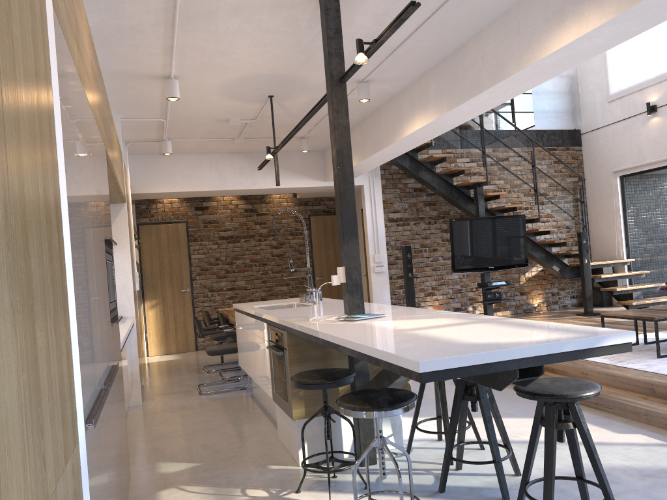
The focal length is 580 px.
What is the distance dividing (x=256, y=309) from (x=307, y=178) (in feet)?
12.7

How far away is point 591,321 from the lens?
7637mm

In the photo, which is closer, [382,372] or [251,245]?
[382,372]

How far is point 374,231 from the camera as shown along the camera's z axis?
8.50 m

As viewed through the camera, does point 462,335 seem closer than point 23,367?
No

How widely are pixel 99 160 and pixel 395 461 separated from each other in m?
1.97

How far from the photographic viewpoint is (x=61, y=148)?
5.05 ft

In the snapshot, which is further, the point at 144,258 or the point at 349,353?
the point at 144,258

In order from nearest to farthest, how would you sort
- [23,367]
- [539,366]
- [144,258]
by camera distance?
[23,367], [539,366], [144,258]

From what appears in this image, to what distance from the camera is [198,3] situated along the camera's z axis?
11.5 ft

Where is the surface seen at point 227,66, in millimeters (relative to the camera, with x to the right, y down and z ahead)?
(-844, -1537, 4603)

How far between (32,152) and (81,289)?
69cm

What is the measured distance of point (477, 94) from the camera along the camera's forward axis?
4.40 metres

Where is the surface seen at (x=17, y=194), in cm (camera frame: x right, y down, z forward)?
(-53, -11, 98)

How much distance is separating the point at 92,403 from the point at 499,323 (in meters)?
1.63

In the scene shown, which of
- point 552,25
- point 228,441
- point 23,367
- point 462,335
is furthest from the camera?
point 228,441

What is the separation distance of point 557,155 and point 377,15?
21.6 feet

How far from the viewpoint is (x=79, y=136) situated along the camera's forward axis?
2004 millimetres

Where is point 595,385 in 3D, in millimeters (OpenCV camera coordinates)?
(1095, 529, 2418)

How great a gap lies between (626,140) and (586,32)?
6.27 metres

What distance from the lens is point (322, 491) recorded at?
3120mm

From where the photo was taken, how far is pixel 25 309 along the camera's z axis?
0.97m

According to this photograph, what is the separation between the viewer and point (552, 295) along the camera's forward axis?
370 inches
